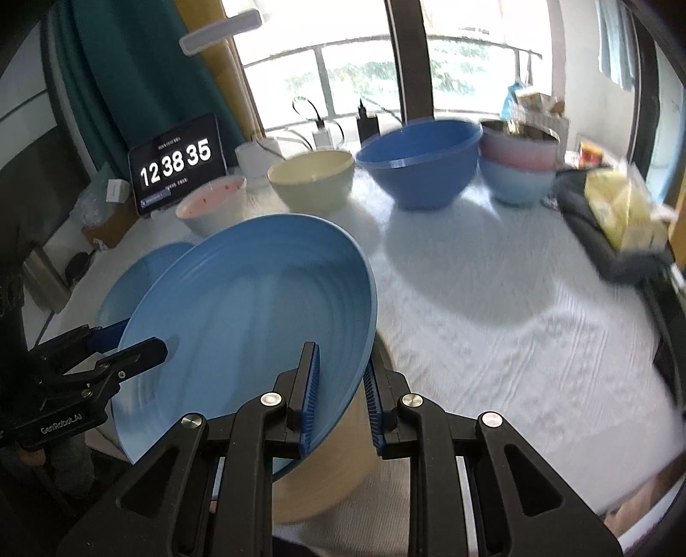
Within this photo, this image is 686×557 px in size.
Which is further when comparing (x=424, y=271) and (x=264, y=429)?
(x=424, y=271)

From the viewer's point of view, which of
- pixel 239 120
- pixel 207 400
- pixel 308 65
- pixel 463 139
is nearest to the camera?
pixel 207 400

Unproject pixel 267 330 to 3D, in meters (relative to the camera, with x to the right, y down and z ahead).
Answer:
(-0.048, 0.033, 0.169)

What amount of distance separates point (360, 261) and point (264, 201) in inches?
12.77

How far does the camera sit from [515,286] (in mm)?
208

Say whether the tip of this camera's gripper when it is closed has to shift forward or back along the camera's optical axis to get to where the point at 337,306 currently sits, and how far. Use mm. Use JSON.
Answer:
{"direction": "forward", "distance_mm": 26}

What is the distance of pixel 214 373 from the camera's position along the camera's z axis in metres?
0.15

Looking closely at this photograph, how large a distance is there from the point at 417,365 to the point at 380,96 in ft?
6.60

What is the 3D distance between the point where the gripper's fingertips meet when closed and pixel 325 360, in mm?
14

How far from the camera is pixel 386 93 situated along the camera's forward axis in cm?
156.3

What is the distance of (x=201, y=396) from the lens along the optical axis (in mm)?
142

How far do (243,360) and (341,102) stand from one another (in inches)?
79.89

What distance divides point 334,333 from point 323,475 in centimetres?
9.7

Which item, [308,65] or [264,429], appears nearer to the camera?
[264,429]

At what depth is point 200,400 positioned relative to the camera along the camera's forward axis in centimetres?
14.0

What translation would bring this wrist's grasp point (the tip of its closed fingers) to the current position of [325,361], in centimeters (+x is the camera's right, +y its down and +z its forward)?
(-0.9, 0.7, 0.9)

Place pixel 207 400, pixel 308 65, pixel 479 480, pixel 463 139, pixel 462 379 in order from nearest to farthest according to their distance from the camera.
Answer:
1. pixel 479 480
2. pixel 207 400
3. pixel 462 379
4. pixel 463 139
5. pixel 308 65

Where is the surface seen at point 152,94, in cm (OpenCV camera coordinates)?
(-43.2, -43.1, 37.5)

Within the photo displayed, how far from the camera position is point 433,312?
0.21 metres

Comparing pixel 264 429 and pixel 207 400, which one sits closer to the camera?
pixel 264 429

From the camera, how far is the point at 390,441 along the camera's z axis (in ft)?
0.21

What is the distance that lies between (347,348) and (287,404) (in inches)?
2.40

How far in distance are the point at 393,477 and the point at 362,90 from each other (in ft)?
6.86

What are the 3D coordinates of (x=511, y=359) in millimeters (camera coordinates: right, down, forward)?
(131, 60, 164)

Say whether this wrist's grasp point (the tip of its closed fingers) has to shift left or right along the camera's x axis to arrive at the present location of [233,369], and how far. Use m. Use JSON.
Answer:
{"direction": "left", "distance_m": 0.070}

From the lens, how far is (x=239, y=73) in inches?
15.00

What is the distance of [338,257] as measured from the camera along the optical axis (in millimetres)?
167
